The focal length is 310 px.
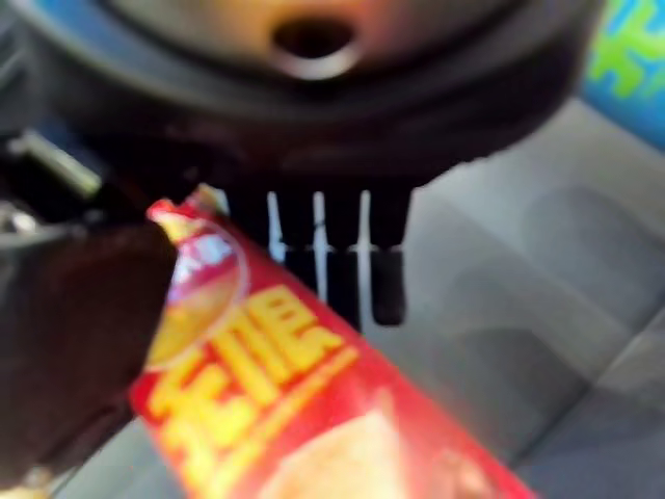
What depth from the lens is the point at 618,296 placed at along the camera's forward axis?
7.53 inches

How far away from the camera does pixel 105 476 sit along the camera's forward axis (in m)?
0.232

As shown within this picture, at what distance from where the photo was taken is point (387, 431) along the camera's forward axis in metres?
0.077

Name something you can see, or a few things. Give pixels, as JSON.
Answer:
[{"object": "bag", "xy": [260, 396]}]

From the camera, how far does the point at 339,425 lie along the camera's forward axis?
0.077 meters

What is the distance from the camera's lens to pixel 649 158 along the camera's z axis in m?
0.210

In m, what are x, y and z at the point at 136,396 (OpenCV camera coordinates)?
(-0.050, 0.035, 0.081)

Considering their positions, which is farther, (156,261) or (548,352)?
(548,352)

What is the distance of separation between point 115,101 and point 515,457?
23.7cm

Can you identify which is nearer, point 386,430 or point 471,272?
point 386,430

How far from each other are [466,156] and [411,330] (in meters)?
0.172

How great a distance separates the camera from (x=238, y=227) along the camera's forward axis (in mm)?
98

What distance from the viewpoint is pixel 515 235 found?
0.715ft

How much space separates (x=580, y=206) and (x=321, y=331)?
221mm

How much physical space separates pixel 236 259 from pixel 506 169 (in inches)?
8.76

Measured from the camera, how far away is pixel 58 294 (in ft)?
0.203

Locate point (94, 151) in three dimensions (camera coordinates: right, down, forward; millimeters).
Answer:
(-43, -20, 57)

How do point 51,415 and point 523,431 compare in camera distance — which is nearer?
point 51,415
